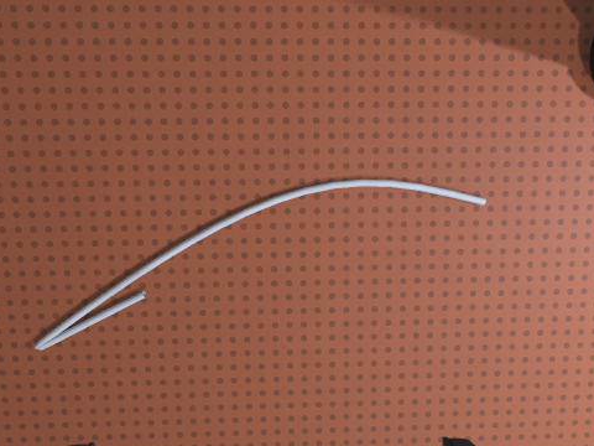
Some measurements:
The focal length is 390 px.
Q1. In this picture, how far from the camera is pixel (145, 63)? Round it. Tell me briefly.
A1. Maybe 12 inches.

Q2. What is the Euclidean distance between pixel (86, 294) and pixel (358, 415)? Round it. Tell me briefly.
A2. approx 10 inches

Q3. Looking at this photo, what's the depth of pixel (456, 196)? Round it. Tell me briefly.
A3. Maybe 13 inches.

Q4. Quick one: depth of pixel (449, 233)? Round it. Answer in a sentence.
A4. The camera is 13 inches from pixel (449, 233).

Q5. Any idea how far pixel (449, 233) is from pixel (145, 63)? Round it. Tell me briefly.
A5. ~11 inches

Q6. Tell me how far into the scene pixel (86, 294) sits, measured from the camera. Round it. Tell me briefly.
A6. Depth: 13 inches.

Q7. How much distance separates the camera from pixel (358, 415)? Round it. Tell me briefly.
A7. About 14 inches.

